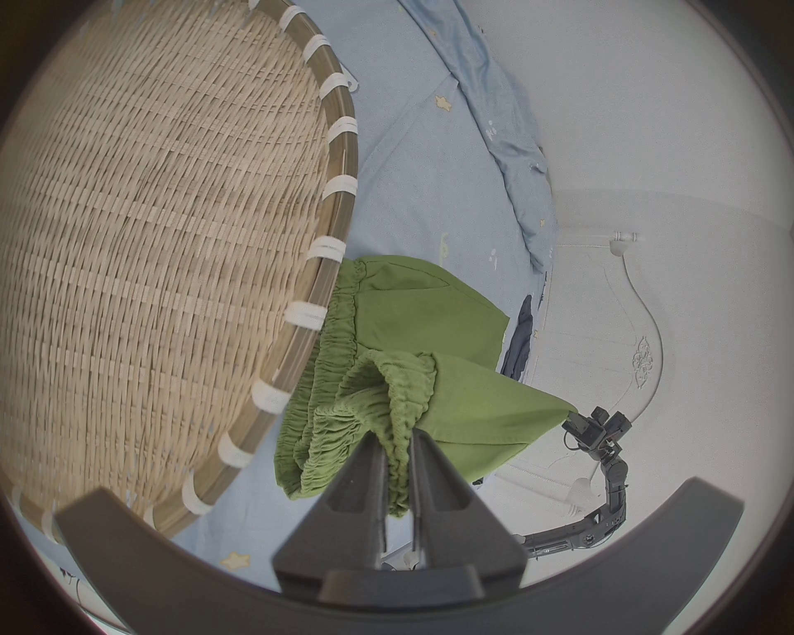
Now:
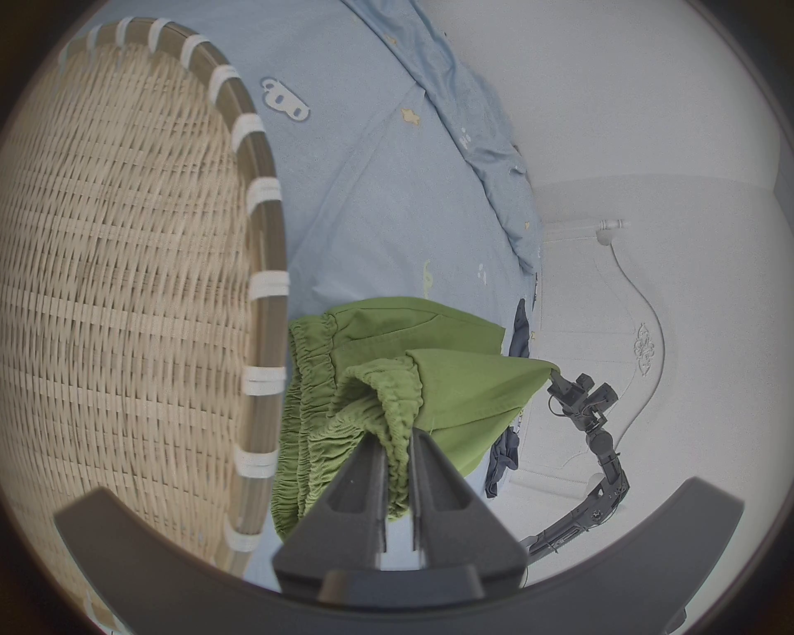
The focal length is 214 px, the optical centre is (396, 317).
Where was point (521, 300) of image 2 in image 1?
[528, 296]
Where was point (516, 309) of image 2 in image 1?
[522, 303]
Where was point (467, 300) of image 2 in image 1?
[477, 279]
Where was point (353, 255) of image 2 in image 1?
[384, 212]
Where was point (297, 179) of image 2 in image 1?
hidden
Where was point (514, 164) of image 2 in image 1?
[536, 162]
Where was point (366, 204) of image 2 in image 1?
[398, 171]
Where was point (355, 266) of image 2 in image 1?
[384, 221]
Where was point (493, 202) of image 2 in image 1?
[511, 195]
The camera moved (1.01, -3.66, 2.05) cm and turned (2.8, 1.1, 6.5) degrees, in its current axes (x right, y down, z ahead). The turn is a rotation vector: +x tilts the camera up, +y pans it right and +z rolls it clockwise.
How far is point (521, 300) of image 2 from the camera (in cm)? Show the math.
In image 1: (528, 296)
Lens distortion: too large to triangulate
Estimated depth: about 72.5 cm
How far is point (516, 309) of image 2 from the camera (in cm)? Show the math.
In image 1: (522, 303)
Lens distortion: too large to triangulate
Estimated depth: about 66.1 cm
